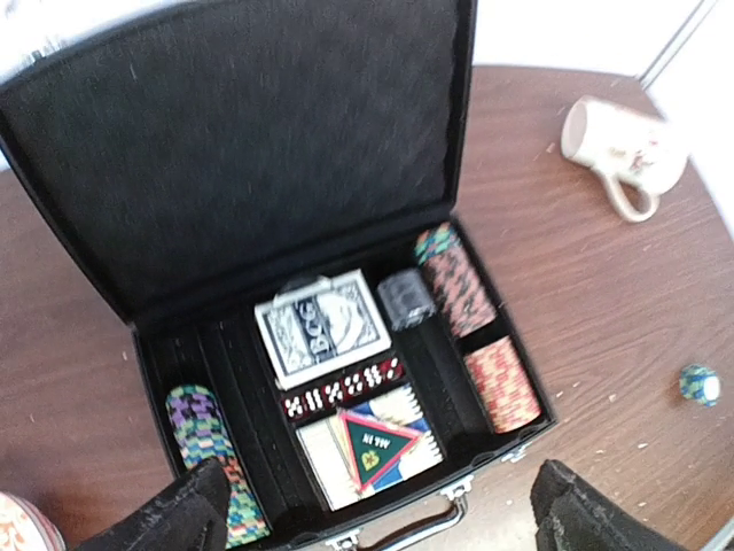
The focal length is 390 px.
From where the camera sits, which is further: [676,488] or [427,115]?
[676,488]

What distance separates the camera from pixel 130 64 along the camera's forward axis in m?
0.152

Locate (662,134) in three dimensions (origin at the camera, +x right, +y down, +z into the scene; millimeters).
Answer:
(340, -181, 349)

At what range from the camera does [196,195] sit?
231mm

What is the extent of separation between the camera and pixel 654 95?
565 millimetres

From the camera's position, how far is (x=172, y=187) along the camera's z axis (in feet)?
0.714

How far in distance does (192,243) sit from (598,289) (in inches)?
15.23

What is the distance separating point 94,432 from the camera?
0.863ft

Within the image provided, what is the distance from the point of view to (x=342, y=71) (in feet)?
0.700

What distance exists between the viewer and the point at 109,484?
25.0 cm

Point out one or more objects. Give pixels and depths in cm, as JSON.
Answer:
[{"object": "card deck", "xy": [322, 325], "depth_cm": 29.0}]

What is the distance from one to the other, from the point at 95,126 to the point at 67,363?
23.8cm

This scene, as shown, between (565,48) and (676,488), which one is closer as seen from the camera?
(676,488)

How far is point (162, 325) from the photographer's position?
27.2 cm

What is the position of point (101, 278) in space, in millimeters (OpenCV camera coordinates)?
(-197, -6, 228)

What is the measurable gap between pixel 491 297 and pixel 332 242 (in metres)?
0.138

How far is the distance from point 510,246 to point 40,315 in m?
0.486

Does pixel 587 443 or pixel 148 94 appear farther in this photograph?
pixel 587 443
